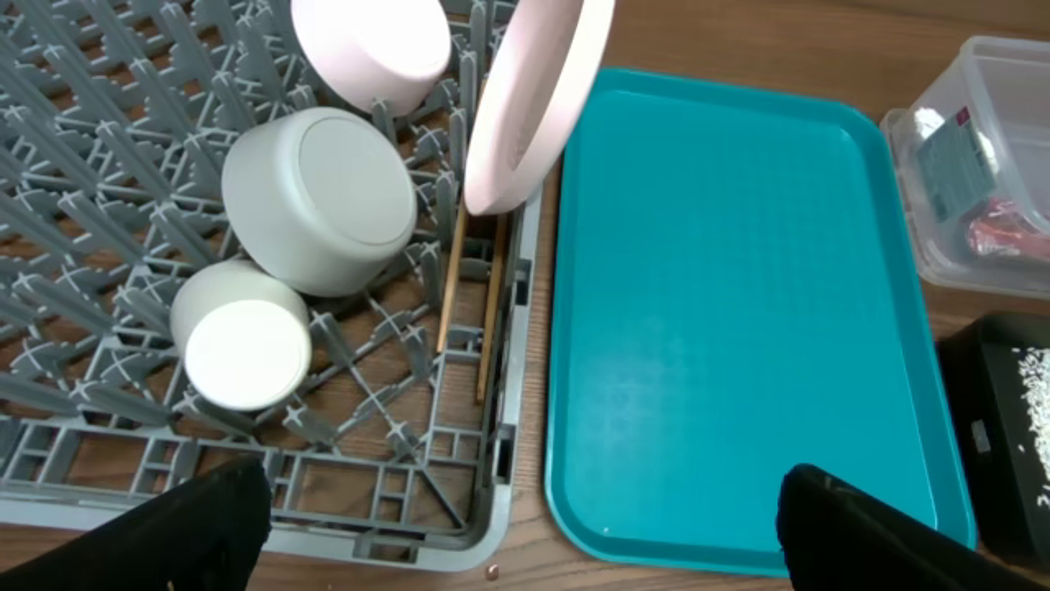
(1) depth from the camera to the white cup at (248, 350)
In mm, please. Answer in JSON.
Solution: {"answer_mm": 257}
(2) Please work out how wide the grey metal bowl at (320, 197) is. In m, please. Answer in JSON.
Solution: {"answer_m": 0.10}
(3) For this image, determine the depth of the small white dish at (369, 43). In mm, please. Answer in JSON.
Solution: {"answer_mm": 353}
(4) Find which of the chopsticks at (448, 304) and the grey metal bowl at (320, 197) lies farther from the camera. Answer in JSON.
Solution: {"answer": "chopsticks"}
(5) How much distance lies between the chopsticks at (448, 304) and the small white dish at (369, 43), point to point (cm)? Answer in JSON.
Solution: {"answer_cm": 18}
